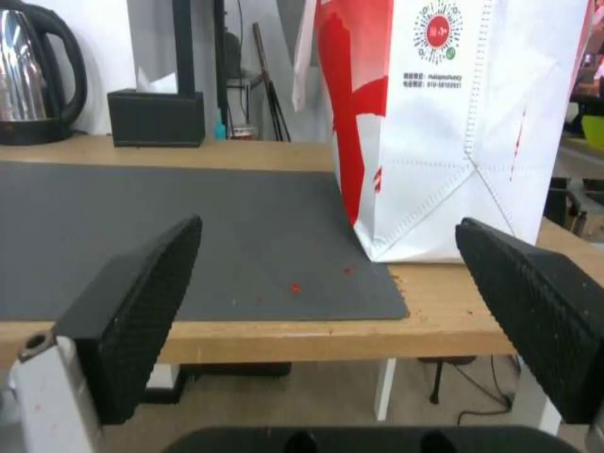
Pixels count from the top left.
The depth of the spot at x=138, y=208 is 17 inches.
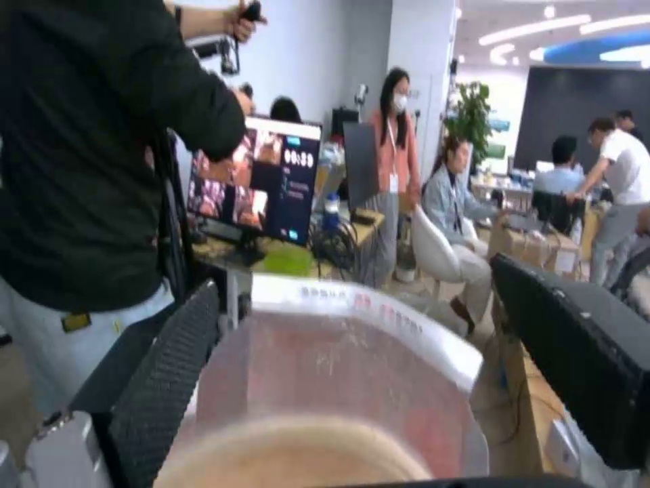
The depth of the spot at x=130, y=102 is 25 inches.
